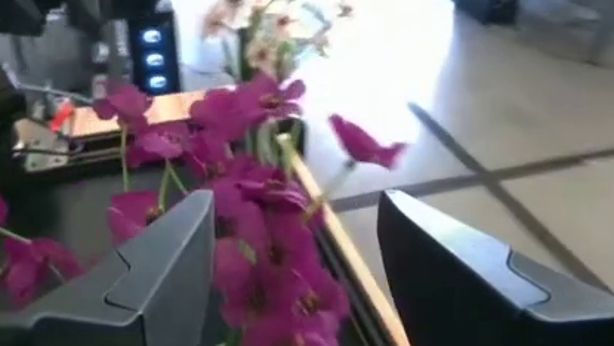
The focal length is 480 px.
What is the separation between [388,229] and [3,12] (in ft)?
0.875

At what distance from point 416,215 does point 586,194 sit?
2.234 m

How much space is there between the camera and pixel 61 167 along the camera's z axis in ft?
2.079

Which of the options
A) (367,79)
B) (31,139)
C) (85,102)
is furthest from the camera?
(367,79)

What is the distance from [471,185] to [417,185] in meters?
0.219

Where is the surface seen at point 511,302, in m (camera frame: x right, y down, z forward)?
(0.026, 0.016, 0.065)

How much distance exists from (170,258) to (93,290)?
13 millimetres

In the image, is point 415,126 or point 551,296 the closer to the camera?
point 551,296

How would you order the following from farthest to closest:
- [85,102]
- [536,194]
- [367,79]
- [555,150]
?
[367,79] → [555,150] → [536,194] → [85,102]

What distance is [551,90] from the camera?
2.730 m

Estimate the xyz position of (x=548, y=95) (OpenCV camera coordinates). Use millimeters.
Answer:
(1287, -423, 2682)

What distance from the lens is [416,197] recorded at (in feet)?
6.447

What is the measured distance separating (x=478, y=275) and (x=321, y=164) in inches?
79.27

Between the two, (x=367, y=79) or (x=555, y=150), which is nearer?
(x=555, y=150)

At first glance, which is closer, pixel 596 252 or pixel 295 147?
pixel 295 147

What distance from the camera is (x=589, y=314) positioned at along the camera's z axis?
0.062 m

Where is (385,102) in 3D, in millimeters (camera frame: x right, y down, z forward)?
(403, -372, 2549)

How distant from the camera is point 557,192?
2039 millimetres

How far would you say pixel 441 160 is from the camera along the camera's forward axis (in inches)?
85.37

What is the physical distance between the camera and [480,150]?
2.246m

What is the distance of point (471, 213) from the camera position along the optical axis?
1.911 metres

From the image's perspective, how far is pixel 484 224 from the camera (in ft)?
6.113

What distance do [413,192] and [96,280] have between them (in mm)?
1975
